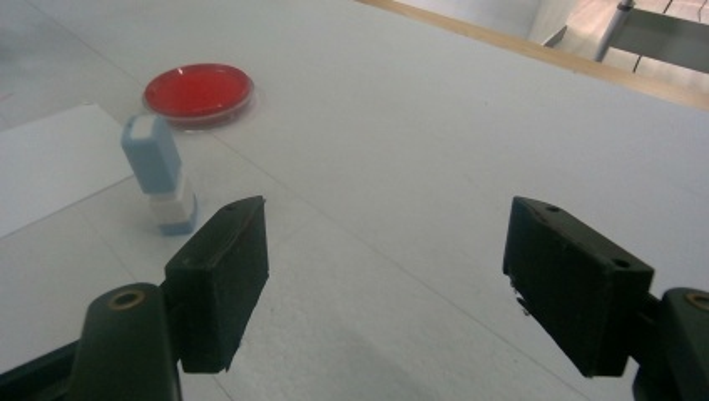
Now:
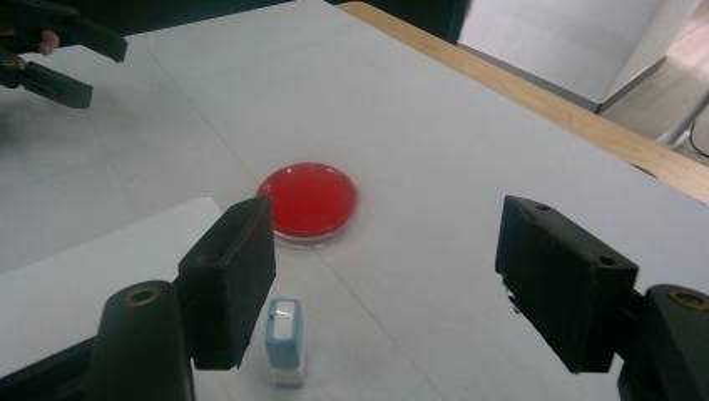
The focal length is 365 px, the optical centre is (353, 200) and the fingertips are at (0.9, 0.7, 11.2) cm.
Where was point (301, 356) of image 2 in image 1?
[178, 183]
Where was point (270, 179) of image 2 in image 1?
[158, 79]
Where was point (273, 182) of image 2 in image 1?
[162, 82]
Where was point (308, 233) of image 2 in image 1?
[199, 115]
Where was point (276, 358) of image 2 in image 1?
[146, 178]
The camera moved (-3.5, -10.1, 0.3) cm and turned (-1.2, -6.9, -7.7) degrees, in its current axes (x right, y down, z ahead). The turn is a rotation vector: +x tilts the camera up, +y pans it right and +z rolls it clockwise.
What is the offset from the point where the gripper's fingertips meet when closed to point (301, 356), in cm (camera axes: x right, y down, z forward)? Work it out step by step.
Match in image 1: (178, 183)
Lens distortion: small
With the camera's turn undone = (178, 183) rotated by (1.2, 6.9, 7.7) degrees = (233, 157)
Parallax in y = 157 - 356 = -199 px
Pixels from centre = 157 - 200 = -43 px
Depth = (focal length * move down - pixels from centre * move ahead) / parallax = (365 * (-10.1) - (-43) * 0.3) / (-199) = (-3686.5 - (-12.9)) / (-199) = -3673.6 / (-199) = 18.5 cm
Right of the camera = (x - centre x) * depth / focal length = (301 - 353) * 18.5 / 365 = -2.6 cm
Down from the camera = (y - centre y) * depth / focal length = (356 - 200) * 18.5 / 365 = 7.9 cm
Offset = (right, down, depth) - fingertips = (-2.6, 7.9, 18.5) - (0.9, 0.7, 11.2) = (-3.5, 7.2, 7.3) cm
If I closed now, would that point be between the fingertips? no
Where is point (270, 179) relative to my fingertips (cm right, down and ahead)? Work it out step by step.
Match in image 1: (158, 79)
Lens distortion: small
With the camera's turn undone = (158, 79) rotated by (1.2, 6.9, 7.7) degrees = (227, 56)
Parallax in y = 56 - 179 = -123 px
Pixels from centre = 56 - 200 = -144 px
Depth = (focal length * move down - pixels from centre * move ahead) / parallax = (365 * (-10.1) - (-144) * 0.3) / (-123) = (-3686.5 - (-43.2)) / (-123) = -3643.3 / (-123) = 29.6 cm
Right of the camera = (x - centre x) * depth / focal length = (270 - 353) * 29.6 / 365 = -6.7 cm
Down from the camera = (y - centre y) * depth / focal length = (179 - 200) * 29.6 / 365 = -1.7 cm
Offset = (right, down, depth) - fingertips = (-6.7, -1.7, 29.6) - (0.9, 0.7, 11.2) = (-7.6, -2.4, 18.4) cm
If I closed now, would that point be between the fingertips? no
